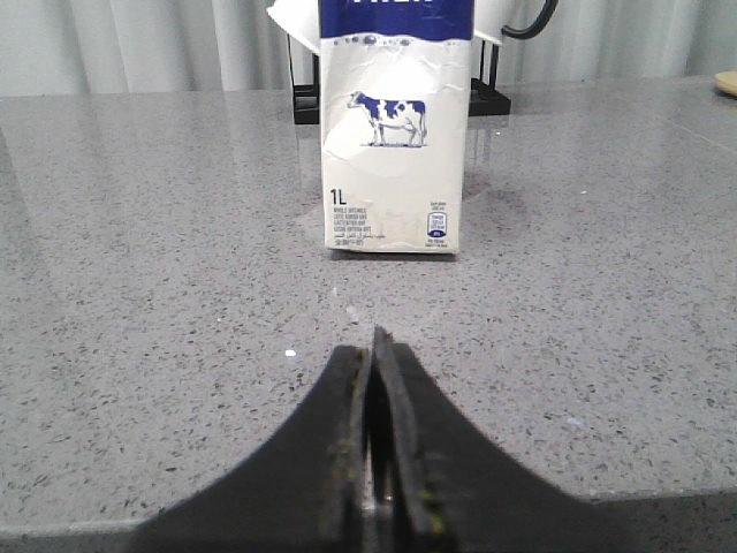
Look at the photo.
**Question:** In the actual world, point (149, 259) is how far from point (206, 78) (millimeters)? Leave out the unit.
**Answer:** 480

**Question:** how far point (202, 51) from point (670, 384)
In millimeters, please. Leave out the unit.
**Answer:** 672

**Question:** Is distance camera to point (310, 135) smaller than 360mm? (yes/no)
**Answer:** no

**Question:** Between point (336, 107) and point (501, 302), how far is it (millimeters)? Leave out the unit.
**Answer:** 123

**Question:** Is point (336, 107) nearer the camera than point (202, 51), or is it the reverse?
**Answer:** point (336, 107)

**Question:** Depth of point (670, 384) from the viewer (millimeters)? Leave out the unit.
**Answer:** 216

